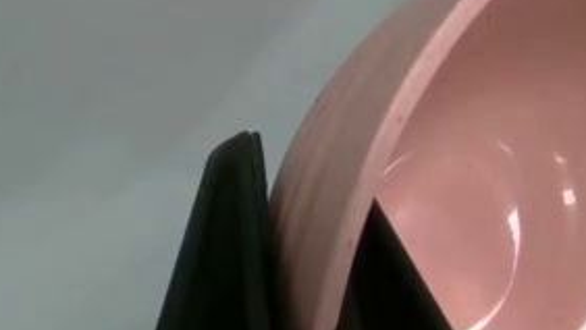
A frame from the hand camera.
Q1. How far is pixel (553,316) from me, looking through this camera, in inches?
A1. It's 7.3in away.

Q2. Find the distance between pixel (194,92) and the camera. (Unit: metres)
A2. Close to 0.230m.

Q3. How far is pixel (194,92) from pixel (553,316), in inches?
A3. About 5.1in, straight-line.

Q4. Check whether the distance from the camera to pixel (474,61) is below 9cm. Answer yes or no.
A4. no

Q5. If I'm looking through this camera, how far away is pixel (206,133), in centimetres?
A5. That's 26.1cm.

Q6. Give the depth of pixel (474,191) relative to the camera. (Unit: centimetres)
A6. Estimated at 17.8cm.

